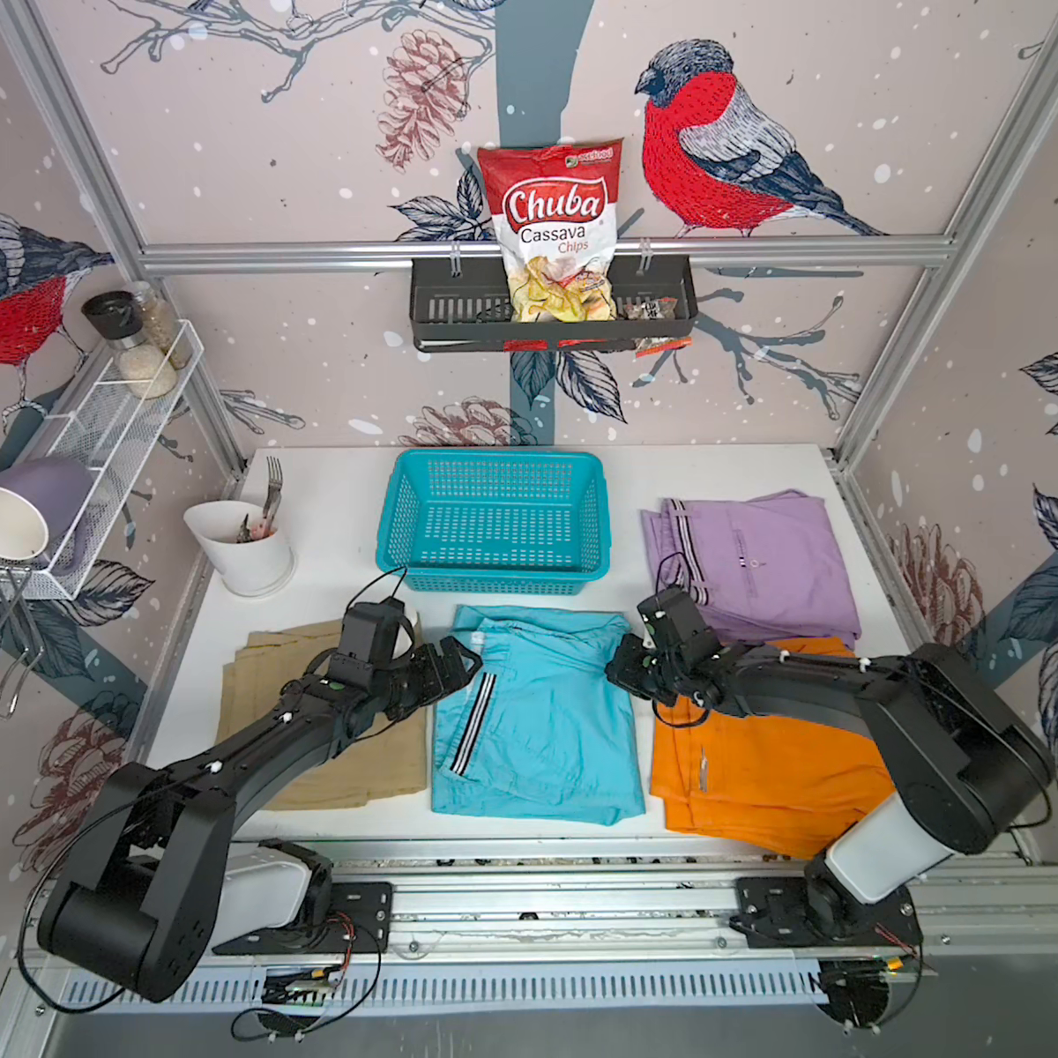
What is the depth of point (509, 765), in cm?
84.3
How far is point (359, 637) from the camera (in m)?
0.701
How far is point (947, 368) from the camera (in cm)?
99.1
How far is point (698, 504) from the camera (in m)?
1.129
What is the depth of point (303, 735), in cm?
57.5
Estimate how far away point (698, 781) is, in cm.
82.4
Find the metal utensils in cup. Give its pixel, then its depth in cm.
(264, 526), 102.0 cm
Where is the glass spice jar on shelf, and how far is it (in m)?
(167, 335), 0.879 m
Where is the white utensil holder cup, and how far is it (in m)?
(216, 526), 1.017 m
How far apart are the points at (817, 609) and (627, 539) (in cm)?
31.4
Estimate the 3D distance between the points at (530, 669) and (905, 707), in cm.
52.7
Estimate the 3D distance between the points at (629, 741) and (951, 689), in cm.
43.6
